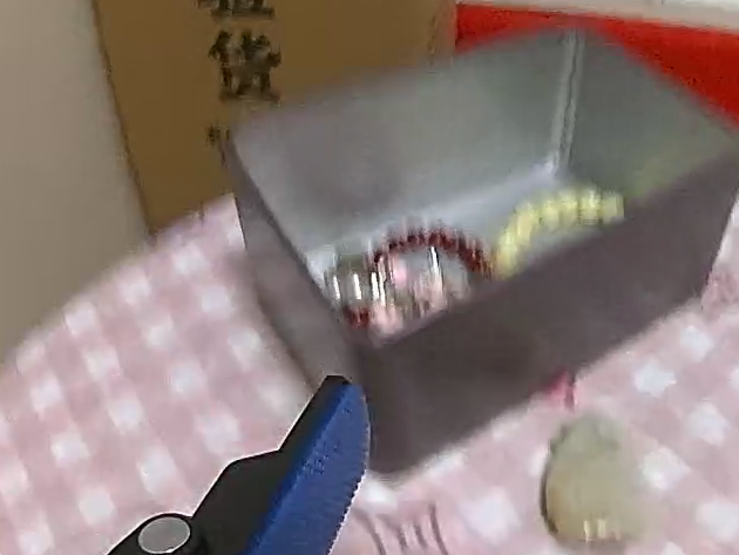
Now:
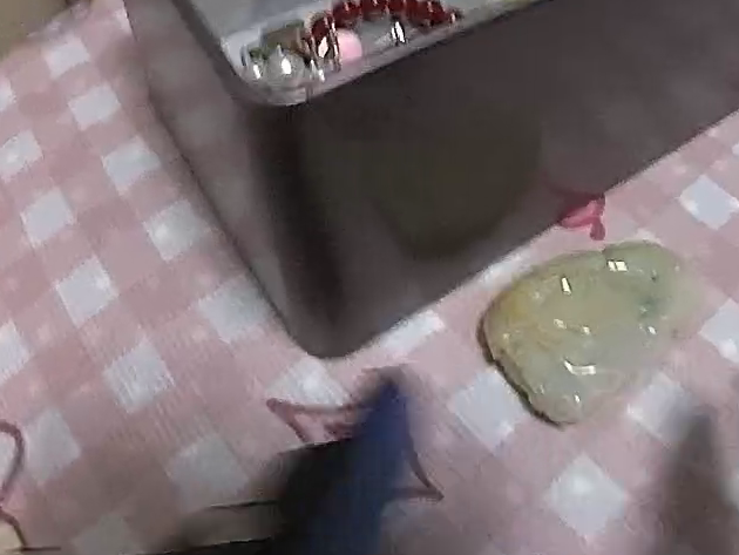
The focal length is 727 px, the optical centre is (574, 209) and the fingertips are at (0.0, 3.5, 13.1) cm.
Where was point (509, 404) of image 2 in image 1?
[505, 510]
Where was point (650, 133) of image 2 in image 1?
[613, 329]
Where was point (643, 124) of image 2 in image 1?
[609, 324]
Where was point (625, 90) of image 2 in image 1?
[598, 303]
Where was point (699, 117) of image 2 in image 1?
[650, 314]
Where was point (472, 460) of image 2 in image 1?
[475, 543]
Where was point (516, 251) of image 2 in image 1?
[511, 412]
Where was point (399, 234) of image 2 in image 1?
[435, 404]
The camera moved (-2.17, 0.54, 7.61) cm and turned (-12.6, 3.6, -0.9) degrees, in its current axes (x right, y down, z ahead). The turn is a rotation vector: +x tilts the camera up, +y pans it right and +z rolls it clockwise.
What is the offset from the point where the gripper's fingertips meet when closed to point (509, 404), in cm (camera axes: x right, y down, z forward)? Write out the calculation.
In image 1: (505, 510)
Lens distortion: too large to triangulate
Depth by eye ≈ 13.3 cm
Right of the camera = (x − centre x) × depth / focal length = (509 − 574) × 13.3 / 727 = -1.2 cm
Down from the camera = (y − centre y) × depth / focal length = (404 − 209) × 13.3 / 727 = 3.6 cm
Offset = (right, down, depth) − fingertips = (-1.2, 3.6, 13.3) − (0.0, 3.5, 13.1) = (-1.2, 0.1, 0.2) cm
If I closed now, would that point be between the fingertips? yes
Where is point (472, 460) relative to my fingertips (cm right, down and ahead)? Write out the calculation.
In image 1: (475, 543)
Lens distortion: too large to triangulate
Depth by eye ≈ 12.5 cm
Right of the camera ≈ -1.8 cm
Down from the camera ≈ 4.5 cm
Offset = (right, down, depth) − fingertips = (-1.8, 4.5, 12.5) − (0.0, 3.5, 13.1) = (-1.8, 1.0, -0.6) cm
If I closed now, would that point be between the fingertips? yes
